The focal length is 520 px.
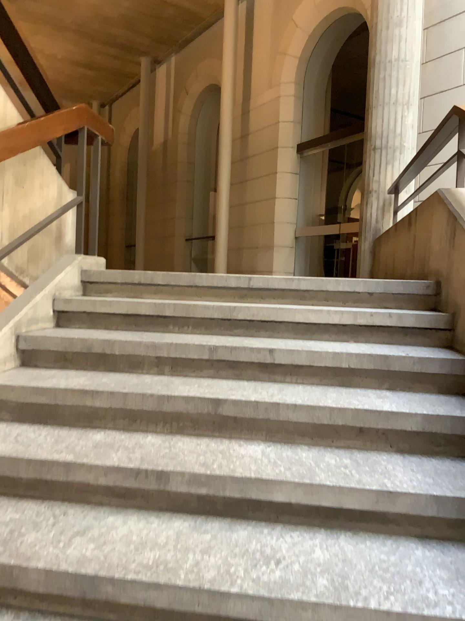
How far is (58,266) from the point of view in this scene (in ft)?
9.50

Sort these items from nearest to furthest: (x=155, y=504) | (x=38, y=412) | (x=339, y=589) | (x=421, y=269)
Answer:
(x=339, y=589) → (x=155, y=504) → (x=38, y=412) → (x=421, y=269)

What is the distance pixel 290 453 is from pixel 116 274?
1.58m

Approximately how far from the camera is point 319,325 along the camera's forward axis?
248 cm

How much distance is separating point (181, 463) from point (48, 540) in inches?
17.4

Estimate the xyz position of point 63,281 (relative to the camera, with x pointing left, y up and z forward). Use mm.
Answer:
(875, 116, 2686)

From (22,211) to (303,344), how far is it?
1586 millimetres

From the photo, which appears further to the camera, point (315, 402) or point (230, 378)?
point (230, 378)

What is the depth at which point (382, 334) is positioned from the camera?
94.1 inches

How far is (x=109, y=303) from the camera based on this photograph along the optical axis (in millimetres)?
2621

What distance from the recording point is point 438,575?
132 centimetres

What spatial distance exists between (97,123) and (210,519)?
95.9 inches

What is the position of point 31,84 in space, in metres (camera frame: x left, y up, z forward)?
(1.07, 1.16, 2.76)

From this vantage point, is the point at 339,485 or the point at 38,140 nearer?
the point at 339,485

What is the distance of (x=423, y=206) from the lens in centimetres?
301

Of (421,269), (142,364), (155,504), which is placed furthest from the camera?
(421,269)

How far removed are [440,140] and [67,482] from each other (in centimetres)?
304

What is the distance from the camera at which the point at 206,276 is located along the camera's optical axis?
289 cm

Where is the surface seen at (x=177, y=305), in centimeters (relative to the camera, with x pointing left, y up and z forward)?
(27, -1, 257)

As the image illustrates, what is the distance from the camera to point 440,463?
5.65 ft

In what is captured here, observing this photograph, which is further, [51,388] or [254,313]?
[254,313]

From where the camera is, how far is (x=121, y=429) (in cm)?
189

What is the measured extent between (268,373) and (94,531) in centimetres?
96
